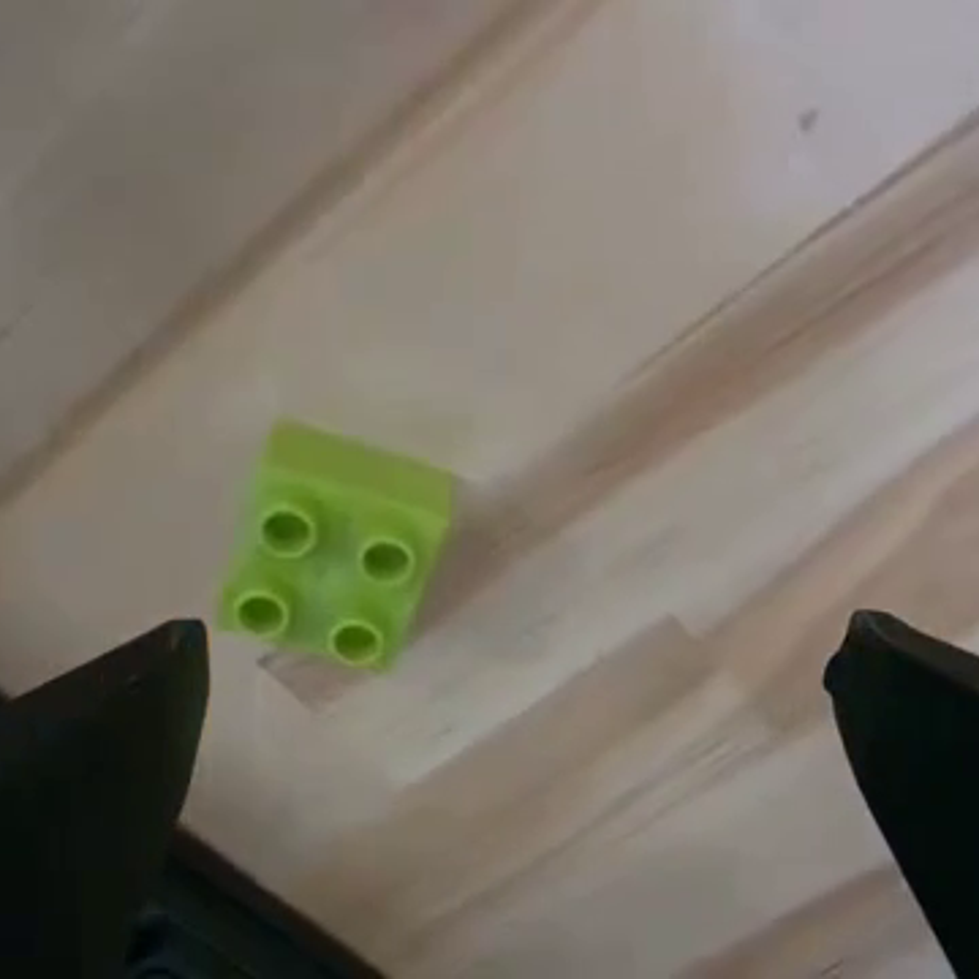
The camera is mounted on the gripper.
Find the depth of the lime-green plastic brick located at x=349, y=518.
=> 0.138 metres
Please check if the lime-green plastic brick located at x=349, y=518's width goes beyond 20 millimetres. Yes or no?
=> yes
